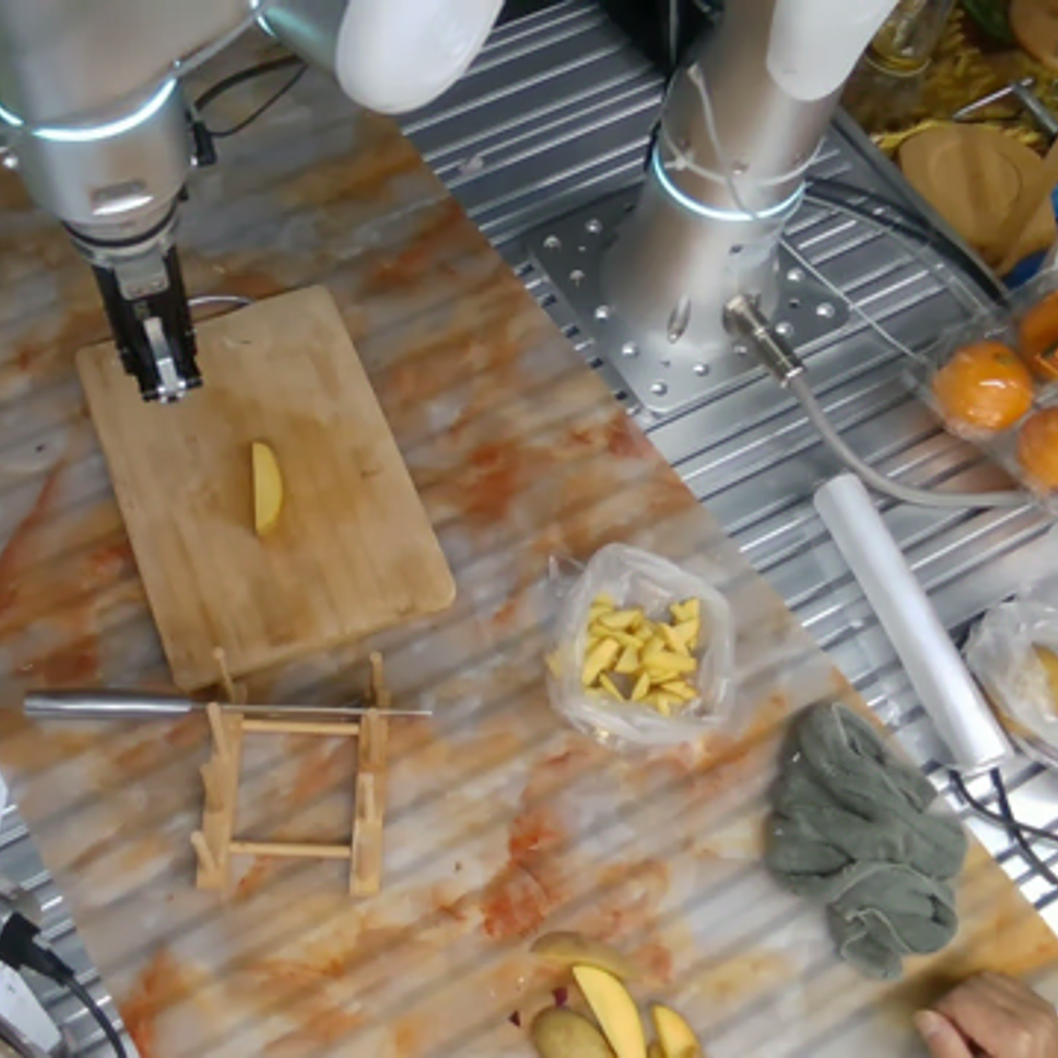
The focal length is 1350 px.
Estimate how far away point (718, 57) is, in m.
0.98
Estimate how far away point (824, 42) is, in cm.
91.7
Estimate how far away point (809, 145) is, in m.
1.03
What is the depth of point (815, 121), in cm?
100.6
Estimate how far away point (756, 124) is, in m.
1.00
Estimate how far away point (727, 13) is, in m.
0.95
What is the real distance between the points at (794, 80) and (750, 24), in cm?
5.3
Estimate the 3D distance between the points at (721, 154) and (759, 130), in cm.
3.8
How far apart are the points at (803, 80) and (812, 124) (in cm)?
5.9
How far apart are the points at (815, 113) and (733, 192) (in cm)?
8.8
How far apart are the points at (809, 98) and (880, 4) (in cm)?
8.0
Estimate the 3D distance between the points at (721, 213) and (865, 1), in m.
0.21
